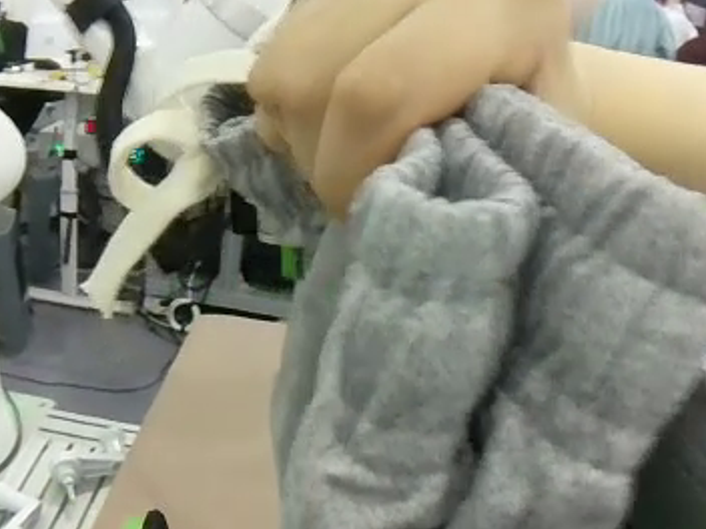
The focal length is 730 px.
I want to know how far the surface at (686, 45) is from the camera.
359.9 cm.
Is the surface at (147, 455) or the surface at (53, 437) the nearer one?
The surface at (147, 455).
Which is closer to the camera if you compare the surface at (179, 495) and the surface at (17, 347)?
The surface at (179, 495).
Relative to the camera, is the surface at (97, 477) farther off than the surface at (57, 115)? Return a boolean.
False
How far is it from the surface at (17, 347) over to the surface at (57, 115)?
86.2 cm.
